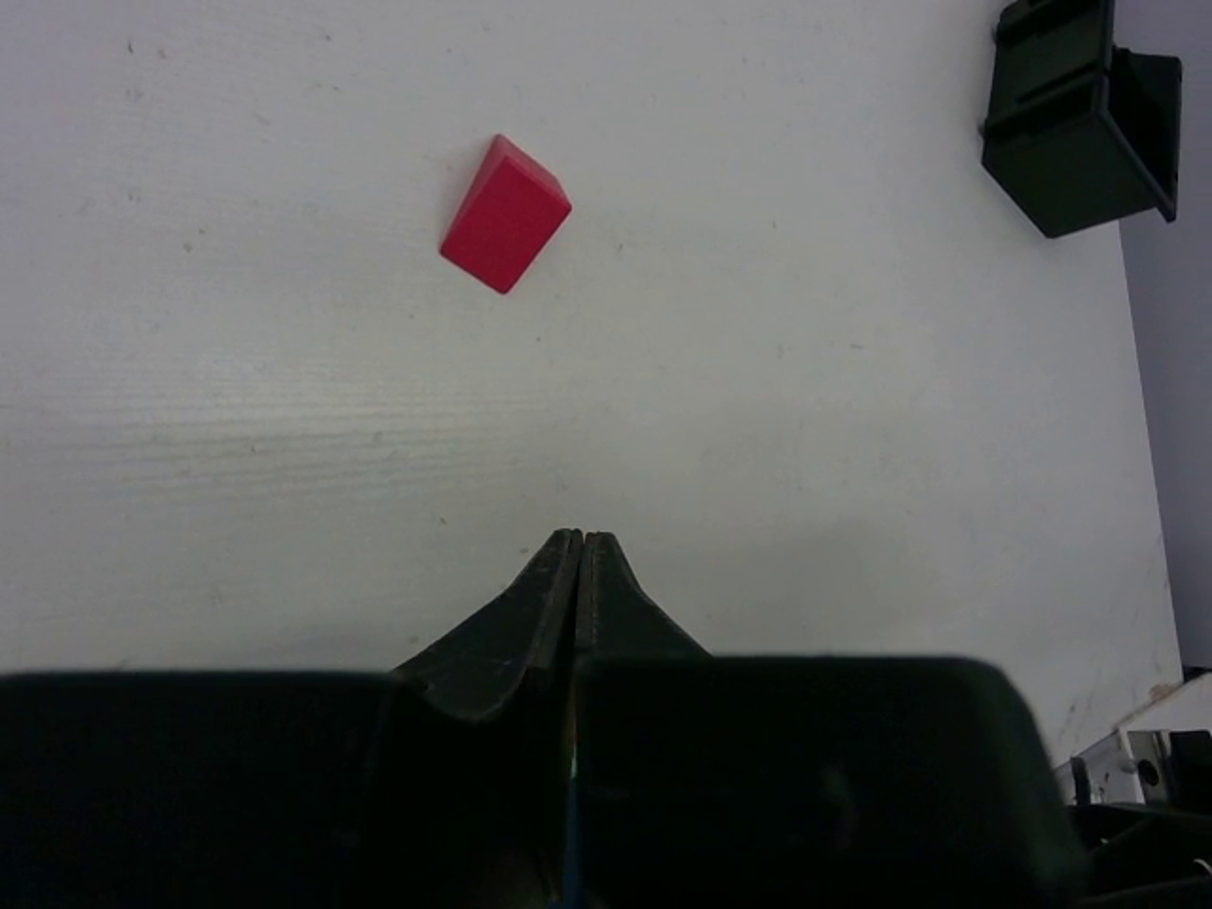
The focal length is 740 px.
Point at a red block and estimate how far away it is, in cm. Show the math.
Location: (516, 207)
Endpoints: (464, 268), (539, 166)
Size in pixels = sqrt((539 - 464)^2 + (268 - 166)^2) = 127 px
Real size ≈ 4.5 cm
Distance from the camera = focal length * real size / size in pixels = 740 * 4.5 / 127 = 26.2 cm
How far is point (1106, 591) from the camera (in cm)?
55.0
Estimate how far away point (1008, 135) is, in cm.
49.9
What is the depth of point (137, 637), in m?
0.196
